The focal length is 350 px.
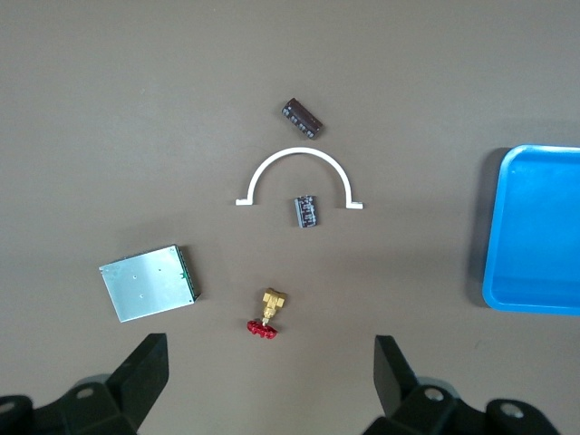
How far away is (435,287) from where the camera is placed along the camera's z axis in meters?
0.588

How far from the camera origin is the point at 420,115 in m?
0.547

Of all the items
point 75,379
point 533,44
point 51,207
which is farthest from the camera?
point 75,379

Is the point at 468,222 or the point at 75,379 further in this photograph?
the point at 75,379

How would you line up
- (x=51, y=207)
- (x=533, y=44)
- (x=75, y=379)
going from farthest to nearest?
1. (x=75, y=379)
2. (x=51, y=207)
3. (x=533, y=44)

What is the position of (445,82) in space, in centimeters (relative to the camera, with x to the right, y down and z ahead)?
(23.6, -21.5, 53.9)

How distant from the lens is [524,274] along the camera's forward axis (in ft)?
1.899

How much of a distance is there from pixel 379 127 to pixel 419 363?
41.0 centimetres

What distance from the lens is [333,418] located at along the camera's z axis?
62.8 cm

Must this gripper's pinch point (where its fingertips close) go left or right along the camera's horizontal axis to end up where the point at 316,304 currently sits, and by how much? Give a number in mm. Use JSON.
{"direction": "right", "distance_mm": 51}

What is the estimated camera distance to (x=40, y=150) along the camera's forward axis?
0.566 metres

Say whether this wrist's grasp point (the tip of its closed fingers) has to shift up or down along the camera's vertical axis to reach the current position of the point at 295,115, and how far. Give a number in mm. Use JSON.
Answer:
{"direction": "up", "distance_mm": 221}

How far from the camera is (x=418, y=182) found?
56.3 cm

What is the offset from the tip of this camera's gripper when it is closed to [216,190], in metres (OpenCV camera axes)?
(-0.114, -0.112, 0.407)

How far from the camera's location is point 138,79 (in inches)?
21.54

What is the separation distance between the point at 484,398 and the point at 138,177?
707 millimetres

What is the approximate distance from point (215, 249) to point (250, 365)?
0.216 metres

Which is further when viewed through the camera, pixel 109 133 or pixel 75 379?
pixel 75 379

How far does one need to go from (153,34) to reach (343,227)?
1.386 feet

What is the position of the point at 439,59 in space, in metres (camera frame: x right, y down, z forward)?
(0.224, -0.248, 0.534)

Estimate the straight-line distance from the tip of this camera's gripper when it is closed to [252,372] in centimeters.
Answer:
50.1

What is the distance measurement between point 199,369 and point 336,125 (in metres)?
0.479

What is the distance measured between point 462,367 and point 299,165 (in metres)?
0.450

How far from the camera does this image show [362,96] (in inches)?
21.45

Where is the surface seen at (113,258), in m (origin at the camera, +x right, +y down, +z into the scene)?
(-0.303, 0.063, 0.591)

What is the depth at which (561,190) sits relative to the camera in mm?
558

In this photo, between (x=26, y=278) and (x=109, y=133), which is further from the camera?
(x=26, y=278)
